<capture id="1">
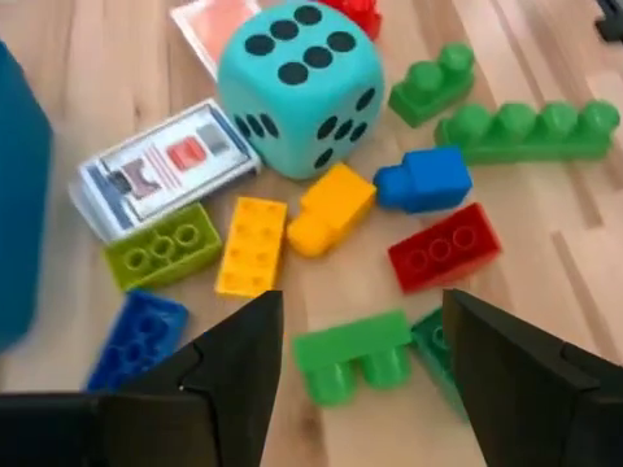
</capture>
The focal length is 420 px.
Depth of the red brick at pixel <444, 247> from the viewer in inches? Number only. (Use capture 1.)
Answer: 10.0
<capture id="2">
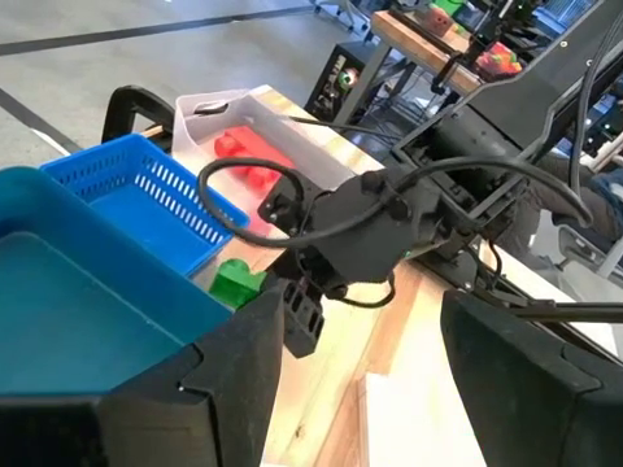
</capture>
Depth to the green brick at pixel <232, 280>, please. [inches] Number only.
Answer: 15.7
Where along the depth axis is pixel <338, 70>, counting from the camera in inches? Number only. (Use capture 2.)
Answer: 94.3
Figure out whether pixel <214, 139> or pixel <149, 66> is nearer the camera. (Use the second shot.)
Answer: pixel <214, 139>
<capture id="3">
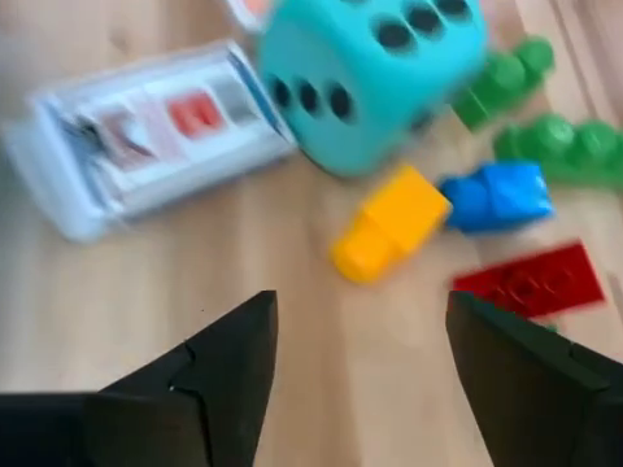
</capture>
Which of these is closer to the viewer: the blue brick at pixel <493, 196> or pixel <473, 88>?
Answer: blue brick at pixel <493, 196>
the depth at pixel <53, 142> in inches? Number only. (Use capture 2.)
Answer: 64.8
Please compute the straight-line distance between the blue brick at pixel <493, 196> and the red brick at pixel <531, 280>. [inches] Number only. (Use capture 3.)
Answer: 1.8
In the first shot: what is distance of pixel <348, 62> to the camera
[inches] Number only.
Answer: 9.4
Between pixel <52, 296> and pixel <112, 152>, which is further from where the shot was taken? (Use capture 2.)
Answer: pixel <112, 152>
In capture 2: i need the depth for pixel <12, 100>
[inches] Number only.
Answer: 67.1
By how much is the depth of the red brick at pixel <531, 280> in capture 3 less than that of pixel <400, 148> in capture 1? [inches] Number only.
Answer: 4.4
